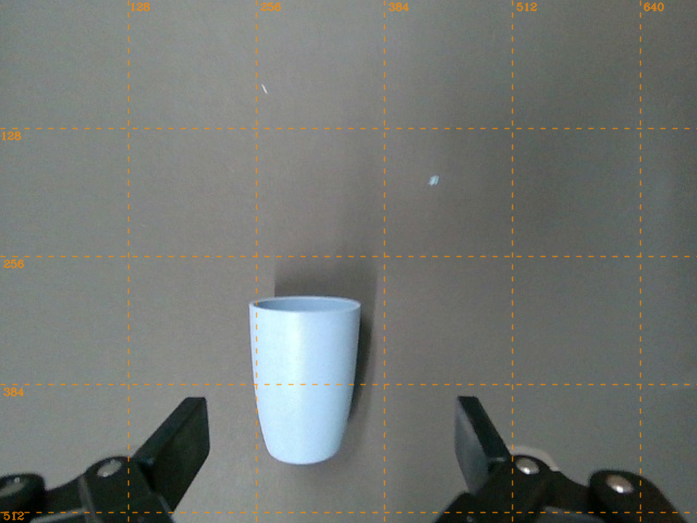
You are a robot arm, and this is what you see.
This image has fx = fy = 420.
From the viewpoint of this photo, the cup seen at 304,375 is two hundred sixty-eight millimetres away.
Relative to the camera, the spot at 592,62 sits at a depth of three hundred fifty-six millimetres.
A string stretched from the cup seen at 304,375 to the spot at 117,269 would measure one hundred eighty-four millimetres.
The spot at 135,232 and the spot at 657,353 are four hundred thirty-eight millimetres apart.
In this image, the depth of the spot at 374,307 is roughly three hundred forty millimetres.
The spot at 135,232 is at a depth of three hundred thirty-eight millimetres.
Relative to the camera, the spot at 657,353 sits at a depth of three hundred forty-four millimetres.
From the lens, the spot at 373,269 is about three hundred forty-two millimetres away.
